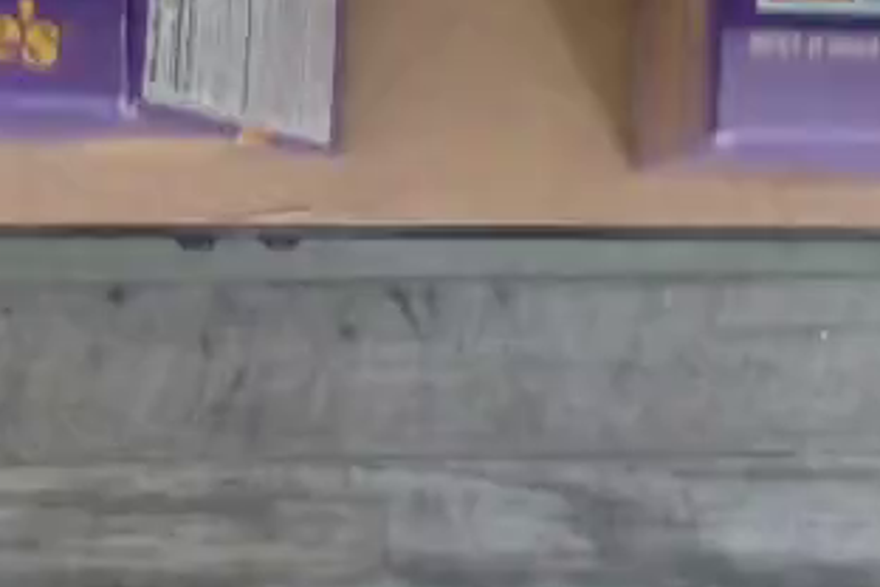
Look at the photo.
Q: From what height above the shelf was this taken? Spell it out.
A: sixteen inches
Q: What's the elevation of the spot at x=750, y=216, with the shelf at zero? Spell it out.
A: zero inches
